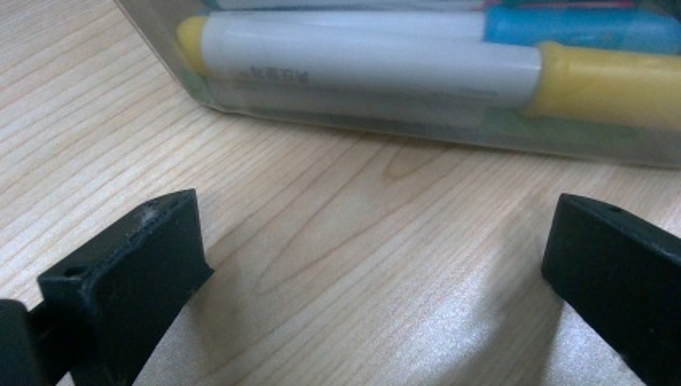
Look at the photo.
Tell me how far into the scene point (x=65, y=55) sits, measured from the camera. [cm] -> 12.8 centimetres from the camera.
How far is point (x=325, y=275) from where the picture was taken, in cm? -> I'd estimate 9.7 centimetres.
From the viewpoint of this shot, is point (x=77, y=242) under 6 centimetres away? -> No
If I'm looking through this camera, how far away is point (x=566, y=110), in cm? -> It's about 8.8 centimetres away.
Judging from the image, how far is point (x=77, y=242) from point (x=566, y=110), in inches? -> ~5.4 inches
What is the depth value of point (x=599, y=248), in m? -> The camera is 0.070 metres from point (x=599, y=248).
